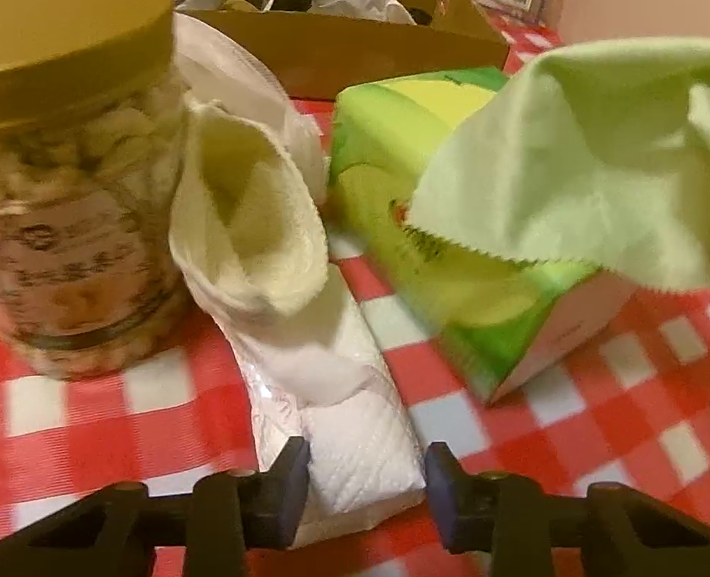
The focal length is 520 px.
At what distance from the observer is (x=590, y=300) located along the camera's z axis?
0.180m

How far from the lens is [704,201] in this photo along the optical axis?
0.465ft

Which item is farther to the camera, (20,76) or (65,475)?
(65,475)

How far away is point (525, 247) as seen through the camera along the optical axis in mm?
156

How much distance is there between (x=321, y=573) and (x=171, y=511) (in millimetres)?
90

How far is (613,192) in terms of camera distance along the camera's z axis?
155mm

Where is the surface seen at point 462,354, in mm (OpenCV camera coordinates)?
(43, 26, 206)

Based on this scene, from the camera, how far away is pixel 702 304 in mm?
279

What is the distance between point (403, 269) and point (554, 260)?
0.079 metres

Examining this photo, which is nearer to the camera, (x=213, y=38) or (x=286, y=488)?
(x=286, y=488)

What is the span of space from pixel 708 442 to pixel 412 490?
0.174 meters

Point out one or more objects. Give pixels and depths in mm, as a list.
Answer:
- nut jar (54, 176): 131 mm
- cream cloth pouch (251, 211): 216 mm
- green tissue pack (463, 290): 191 mm
- white tissue packet (349, 428): 153 mm

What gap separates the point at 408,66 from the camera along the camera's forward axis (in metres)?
0.335

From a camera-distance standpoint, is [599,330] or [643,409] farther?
[599,330]

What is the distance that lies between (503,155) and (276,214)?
0.318 ft

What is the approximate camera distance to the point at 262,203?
0.216 m

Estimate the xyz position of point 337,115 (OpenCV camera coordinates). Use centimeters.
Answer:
(-0.8, -7.7, 22.4)

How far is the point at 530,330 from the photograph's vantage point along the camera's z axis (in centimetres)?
16.6
